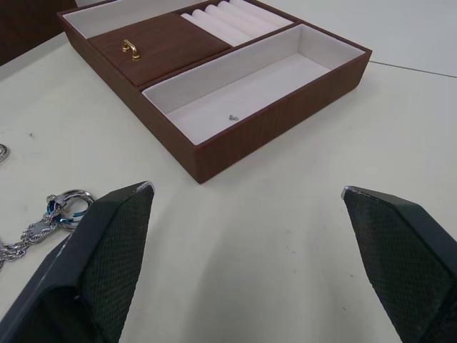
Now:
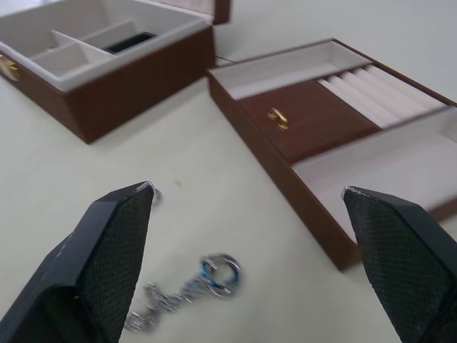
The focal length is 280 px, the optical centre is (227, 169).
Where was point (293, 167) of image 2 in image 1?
[143, 92]
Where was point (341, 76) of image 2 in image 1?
[204, 9]
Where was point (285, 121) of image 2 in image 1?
[135, 50]
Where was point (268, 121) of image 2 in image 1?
[120, 54]
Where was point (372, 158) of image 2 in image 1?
[234, 80]
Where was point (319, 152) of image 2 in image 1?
[168, 73]
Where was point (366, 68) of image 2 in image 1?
[229, 1]
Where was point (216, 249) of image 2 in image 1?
[70, 187]
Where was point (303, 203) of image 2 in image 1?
[155, 124]
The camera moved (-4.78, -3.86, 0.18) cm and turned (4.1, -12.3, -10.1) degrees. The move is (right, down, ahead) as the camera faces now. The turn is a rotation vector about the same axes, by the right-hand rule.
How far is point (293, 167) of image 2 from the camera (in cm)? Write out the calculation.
In image 1: (143, 92)
Lens distortion: small
With the camera's turn undone = (143, 92) rotated by (-4.1, 12.3, 10.1) degrees = (218, 108)
Parallax in x = 218 - 293 = -75 px
Pixels from centre = 218 - 227 = -9 px
Depth = (focal length · move right - pixels from centre · move ahead) / parallax = (280 · (-4.78) - (-9) · 0.18) / (-75) = (-1338.4 - (-1.62)) / (-75) = -1336.78 / (-75) = 17.8 cm
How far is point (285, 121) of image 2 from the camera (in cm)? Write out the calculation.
In image 1: (135, 50)
Lens distortion: small
With the camera's turn undone = (135, 50) rotated by (-4.1, 12.3, 10.1) degrees = (218, 69)
Parallax in x = 218 - 285 = -67 px
Pixels from centre = 218 - 227 = -9 px
Depth = (focal length · move right - pixels from centre · move ahead) / parallax = (280 · (-4.78) - (-9) · 0.18) / (-67) = (-1338.4 - (-1.62)) / (-67) = -1336.78 / (-67) = 20.0 cm
